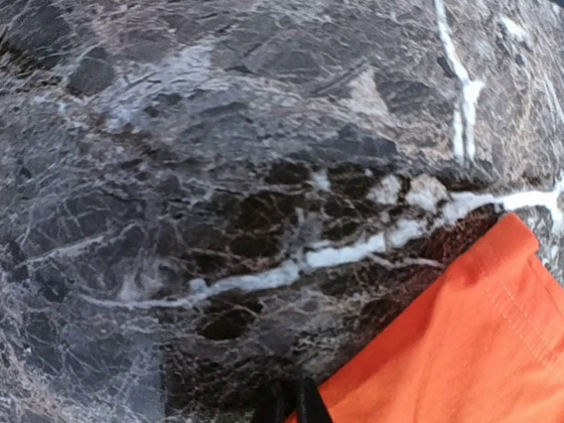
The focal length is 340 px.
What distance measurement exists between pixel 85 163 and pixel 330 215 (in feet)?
0.241

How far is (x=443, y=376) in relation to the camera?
9.6 cm

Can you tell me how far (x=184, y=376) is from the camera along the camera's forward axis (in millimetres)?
92

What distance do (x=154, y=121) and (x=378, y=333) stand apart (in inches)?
3.61

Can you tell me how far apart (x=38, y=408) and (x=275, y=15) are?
0.518 feet

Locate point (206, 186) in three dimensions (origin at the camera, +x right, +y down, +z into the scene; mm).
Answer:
(-21, -7, 92)

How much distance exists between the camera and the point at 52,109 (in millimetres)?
87

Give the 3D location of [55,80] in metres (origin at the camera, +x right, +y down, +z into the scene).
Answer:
(-0.073, -0.042, 0.087)

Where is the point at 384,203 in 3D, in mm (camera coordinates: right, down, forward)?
(30, -2, 97)

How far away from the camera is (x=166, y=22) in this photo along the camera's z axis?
0.091 metres

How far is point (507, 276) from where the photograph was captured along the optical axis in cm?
9.4

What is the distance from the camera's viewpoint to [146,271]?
3.58 inches

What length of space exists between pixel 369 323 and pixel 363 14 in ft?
0.322

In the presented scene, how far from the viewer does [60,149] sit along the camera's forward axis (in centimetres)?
8.8

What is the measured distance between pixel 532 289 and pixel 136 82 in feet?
0.489

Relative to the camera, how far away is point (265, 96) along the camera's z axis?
0.094 metres

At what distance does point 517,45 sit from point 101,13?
15.5cm

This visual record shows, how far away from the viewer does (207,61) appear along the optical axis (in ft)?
0.302
